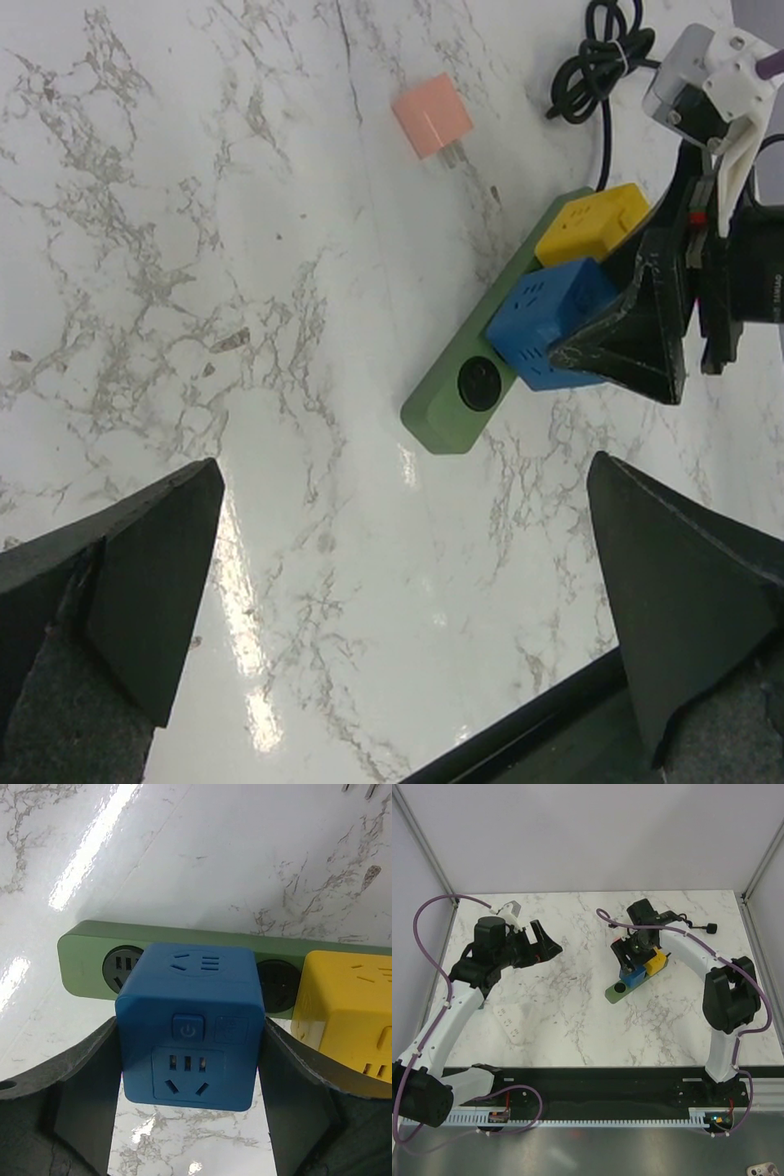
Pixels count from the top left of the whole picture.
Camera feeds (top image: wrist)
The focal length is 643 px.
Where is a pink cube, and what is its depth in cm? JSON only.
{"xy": [430, 116], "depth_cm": 42.3}
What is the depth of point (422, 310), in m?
0.444
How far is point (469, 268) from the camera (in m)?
0.470
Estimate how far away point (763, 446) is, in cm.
69.0
